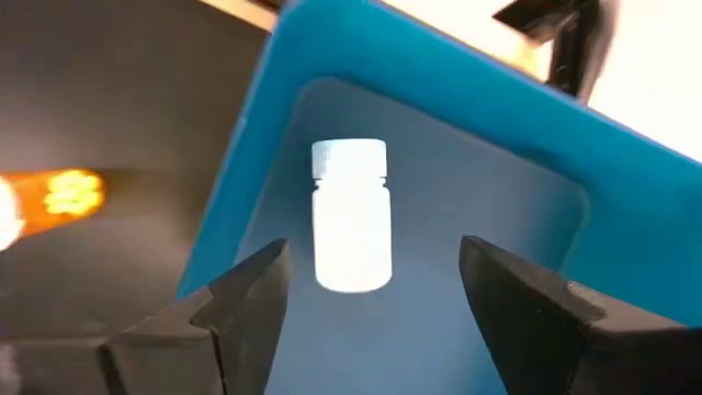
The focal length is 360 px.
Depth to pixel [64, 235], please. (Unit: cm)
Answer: Approximately 17 cm
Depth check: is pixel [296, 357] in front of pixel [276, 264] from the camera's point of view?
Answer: No
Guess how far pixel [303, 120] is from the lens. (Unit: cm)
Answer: Approximately 18 cm
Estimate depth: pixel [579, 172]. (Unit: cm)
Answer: Approximately 18 cm
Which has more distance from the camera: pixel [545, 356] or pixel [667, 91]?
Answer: Pixel [667, 91]
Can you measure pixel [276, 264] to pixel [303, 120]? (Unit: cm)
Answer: Approximately 10 cm
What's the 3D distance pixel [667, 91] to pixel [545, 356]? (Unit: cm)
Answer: Approximately 21 cm
